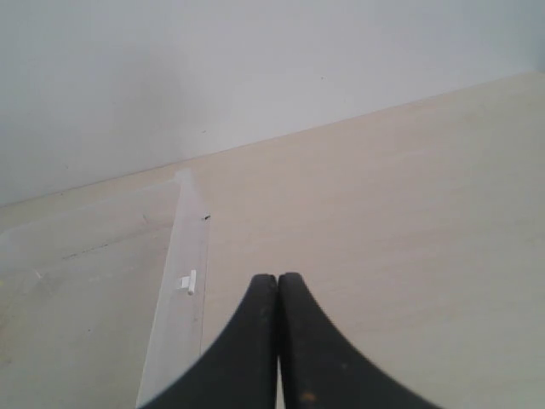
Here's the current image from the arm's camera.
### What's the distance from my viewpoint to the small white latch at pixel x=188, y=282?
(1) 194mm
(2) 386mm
2

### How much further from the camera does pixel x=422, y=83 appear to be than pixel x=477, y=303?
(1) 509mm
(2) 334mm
2

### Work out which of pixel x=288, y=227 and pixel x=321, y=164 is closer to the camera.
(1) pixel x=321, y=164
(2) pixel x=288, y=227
2

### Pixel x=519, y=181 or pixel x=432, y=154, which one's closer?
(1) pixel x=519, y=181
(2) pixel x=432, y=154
1

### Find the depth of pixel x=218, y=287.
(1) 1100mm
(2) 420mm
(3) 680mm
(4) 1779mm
2

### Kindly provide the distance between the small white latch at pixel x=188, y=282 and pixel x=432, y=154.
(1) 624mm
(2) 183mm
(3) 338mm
3

